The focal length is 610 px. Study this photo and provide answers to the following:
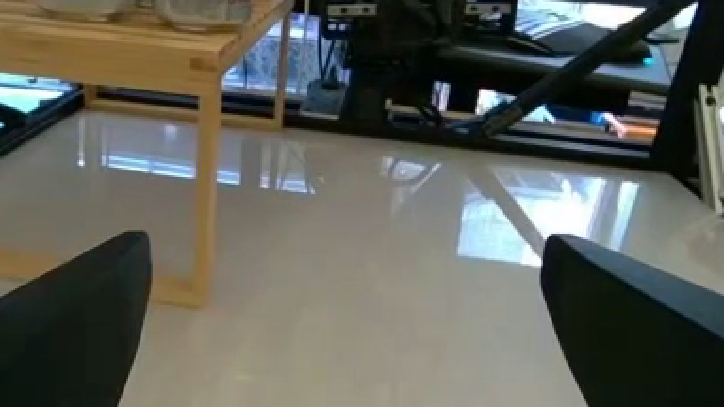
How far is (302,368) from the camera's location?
0.37 m

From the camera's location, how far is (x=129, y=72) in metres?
0.33

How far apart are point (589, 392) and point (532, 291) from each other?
40.9cm

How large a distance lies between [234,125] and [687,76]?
52.8cm

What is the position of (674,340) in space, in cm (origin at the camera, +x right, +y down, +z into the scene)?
(3.7, 1.6, 8.1)

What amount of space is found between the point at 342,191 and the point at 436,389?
0.892 ft

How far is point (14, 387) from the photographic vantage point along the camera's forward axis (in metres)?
0.06

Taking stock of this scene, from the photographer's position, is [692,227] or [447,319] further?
[692,227]

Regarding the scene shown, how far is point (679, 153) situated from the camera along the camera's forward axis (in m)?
0.78

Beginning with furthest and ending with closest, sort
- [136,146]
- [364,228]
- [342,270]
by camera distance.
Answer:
[136,146]
[364,228]
[342,270]

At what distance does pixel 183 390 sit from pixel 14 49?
8.68 inches

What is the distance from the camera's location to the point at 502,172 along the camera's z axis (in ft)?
2.36

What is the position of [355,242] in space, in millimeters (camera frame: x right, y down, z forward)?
(-8, 32, 524)

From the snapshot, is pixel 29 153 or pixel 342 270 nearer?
pixel 342 270

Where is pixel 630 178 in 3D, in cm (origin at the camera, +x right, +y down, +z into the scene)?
(30.5, -3.2, 75.6)

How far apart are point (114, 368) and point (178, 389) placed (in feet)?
0.88

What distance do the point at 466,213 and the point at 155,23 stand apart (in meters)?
0.34

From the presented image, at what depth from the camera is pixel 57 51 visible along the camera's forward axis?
32.8cm

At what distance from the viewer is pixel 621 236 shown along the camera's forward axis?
607 mm

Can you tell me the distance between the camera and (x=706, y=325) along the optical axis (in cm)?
7.6

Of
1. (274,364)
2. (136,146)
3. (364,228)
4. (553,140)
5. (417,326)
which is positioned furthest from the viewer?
(553,140)

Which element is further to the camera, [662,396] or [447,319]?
[447,319]

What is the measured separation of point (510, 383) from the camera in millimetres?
394
